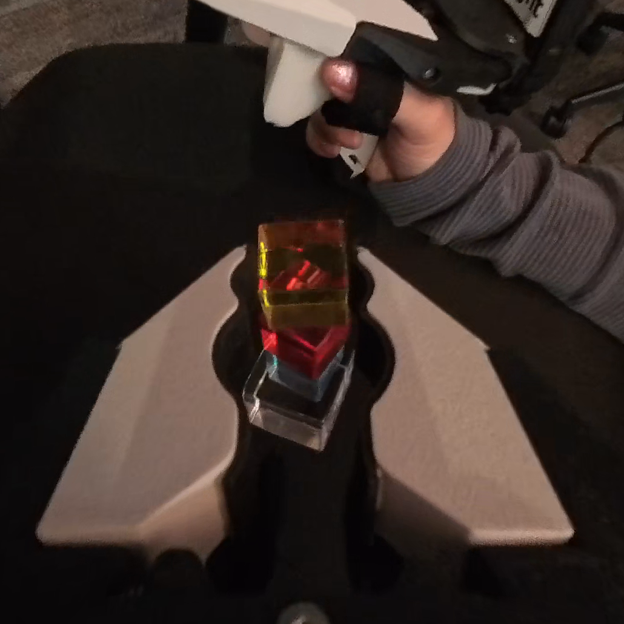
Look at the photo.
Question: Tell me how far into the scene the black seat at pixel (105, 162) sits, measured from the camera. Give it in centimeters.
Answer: Roughly 32.3 cm.

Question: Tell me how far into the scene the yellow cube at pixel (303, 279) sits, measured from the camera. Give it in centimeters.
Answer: Roughly 13.5 cm.

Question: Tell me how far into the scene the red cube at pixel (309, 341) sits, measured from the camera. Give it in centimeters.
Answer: Roughly 15.2 cm.

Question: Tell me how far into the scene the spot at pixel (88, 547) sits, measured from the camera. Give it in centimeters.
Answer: Roughly 6.3 cm.

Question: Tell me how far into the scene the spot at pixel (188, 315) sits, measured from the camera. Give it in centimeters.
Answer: Roughly 10.4 cm.

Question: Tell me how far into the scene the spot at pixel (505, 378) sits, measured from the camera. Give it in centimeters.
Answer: Roughly 8.9 cm.

